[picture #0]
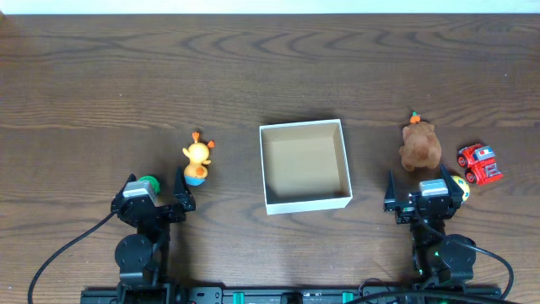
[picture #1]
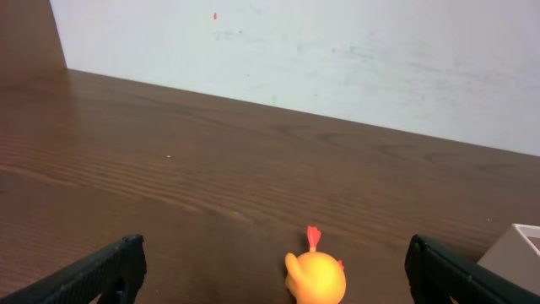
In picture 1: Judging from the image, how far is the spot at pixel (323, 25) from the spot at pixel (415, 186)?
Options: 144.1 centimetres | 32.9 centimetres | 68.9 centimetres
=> 32.9 centimetres
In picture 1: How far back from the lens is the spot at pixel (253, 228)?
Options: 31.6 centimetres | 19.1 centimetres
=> 31.6 centimetres
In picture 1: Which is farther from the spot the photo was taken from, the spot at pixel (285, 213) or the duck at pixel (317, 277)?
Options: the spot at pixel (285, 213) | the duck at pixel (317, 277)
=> the spot at pixel (285, 213)
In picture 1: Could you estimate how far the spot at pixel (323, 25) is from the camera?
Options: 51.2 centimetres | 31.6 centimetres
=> 51.2 centimetres
